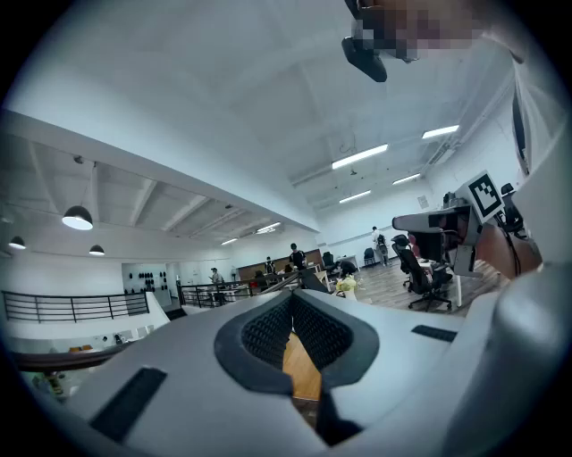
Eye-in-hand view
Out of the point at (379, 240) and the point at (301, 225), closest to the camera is the point at (301, 225).
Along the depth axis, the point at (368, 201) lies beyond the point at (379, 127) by 10.4 feet.
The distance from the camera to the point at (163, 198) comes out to 10.4 feet.
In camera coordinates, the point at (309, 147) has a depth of 9.6 feet.
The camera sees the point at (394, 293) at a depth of 7.5 feet.
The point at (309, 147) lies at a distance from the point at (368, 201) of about 13.9 feet.
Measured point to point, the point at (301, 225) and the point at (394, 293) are 9.4 feet apart.
